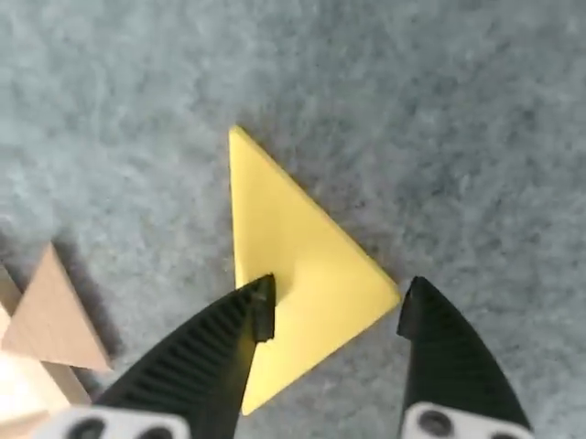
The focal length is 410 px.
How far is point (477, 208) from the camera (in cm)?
11.4
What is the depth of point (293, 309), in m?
0.125
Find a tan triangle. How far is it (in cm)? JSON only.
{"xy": [51, 329], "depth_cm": 12.5}
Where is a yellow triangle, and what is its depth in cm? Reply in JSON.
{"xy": [334, 292], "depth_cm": 12.2}
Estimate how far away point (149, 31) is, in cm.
10.0
